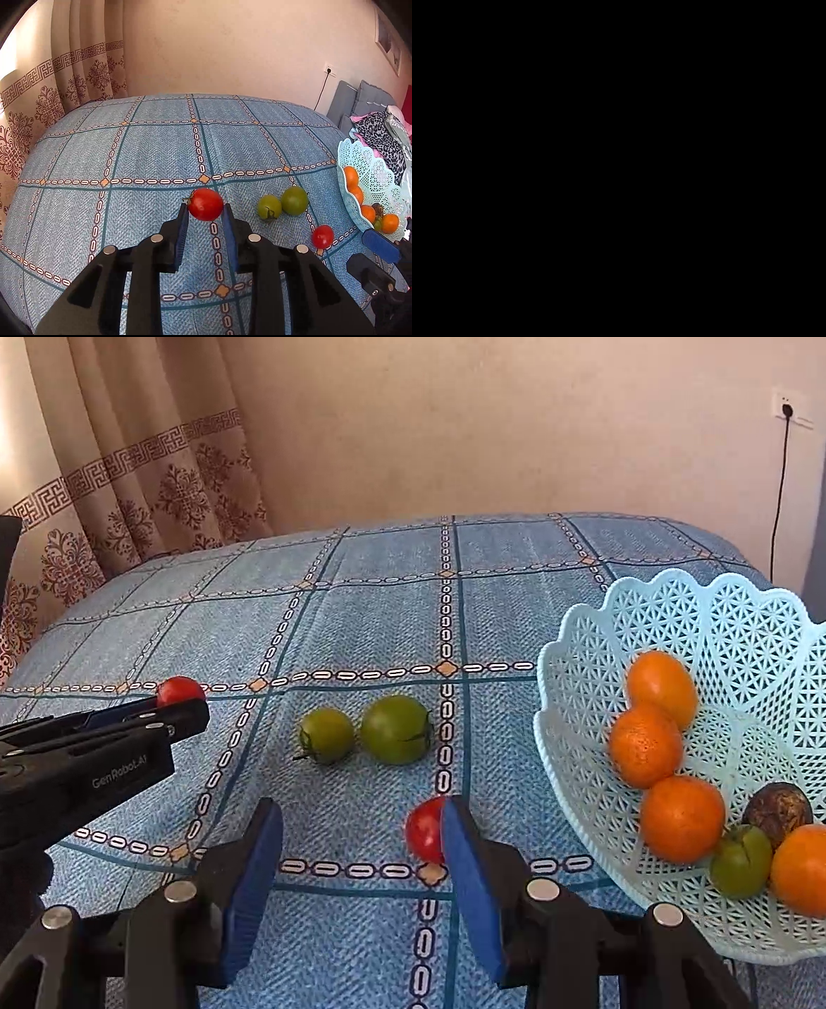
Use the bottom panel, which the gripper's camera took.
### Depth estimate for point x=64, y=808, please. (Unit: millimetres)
88 millimetres

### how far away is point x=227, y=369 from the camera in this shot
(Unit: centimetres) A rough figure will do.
85 centimetres

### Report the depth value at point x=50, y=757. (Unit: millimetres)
96 millimetres

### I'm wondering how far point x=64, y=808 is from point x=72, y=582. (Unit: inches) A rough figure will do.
24 inches

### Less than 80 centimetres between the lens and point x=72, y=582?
yes

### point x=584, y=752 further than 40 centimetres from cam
no

